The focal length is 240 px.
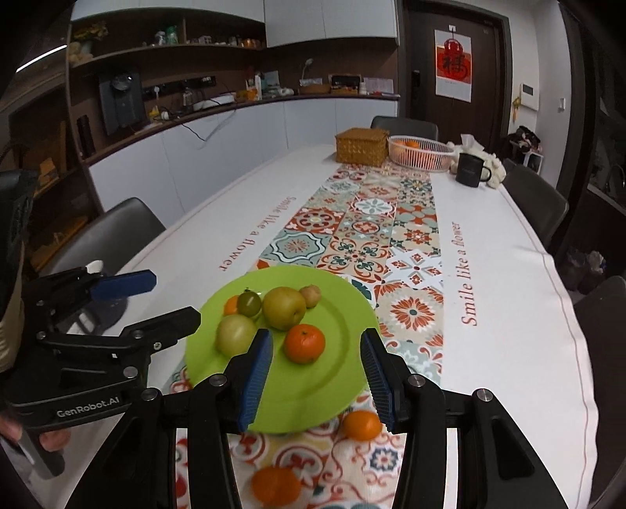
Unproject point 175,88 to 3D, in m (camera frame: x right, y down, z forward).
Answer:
(-0.915, -1.173, 1.023)

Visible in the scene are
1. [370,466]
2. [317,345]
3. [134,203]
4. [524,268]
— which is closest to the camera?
[370,466]

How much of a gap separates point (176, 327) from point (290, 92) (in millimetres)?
2139

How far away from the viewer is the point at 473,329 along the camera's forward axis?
0.839 feet

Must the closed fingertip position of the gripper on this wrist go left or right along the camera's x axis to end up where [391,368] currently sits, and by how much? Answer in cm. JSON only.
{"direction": "right", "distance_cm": 2.8}

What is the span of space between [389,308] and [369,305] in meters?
0.04

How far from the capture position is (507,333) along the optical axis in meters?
0.24

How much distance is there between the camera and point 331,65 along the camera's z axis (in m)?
1.48

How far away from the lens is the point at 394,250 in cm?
38.4

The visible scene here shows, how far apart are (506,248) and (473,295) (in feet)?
0.63

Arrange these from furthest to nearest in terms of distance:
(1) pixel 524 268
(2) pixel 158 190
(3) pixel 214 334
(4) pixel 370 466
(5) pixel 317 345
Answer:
(2) pixel 158 190
(1) pixel 524 268
(3) pixel 214 334
(5) pixel 317 345
(4) pixel 370 466

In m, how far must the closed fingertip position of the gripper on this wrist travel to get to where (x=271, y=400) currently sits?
0.13

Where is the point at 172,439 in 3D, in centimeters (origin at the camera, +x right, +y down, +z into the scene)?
(-5.0, 5.9, 5.7)

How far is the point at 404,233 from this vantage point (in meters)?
0.42

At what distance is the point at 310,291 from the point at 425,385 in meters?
0.21

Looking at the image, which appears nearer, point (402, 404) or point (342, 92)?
point (402, 404)

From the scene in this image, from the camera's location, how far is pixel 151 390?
64 millimetres

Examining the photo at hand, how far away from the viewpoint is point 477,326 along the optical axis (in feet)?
0.85

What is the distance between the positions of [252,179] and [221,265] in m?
0.41

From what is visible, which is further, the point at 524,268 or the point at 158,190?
the point at 158,190

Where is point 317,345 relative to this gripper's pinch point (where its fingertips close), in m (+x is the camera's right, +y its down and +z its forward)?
(0.000, 0.037, 0.099)

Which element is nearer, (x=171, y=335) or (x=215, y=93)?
(x=171, y=335)

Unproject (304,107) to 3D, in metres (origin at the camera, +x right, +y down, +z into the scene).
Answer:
(-0.092, -1.276, 1.587)

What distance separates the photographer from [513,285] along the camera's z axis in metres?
0.30

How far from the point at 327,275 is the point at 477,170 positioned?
0.63 metres

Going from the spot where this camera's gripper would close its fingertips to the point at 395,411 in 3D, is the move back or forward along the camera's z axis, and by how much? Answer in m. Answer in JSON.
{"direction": "back", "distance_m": 0.062}

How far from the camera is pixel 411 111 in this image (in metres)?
1.67
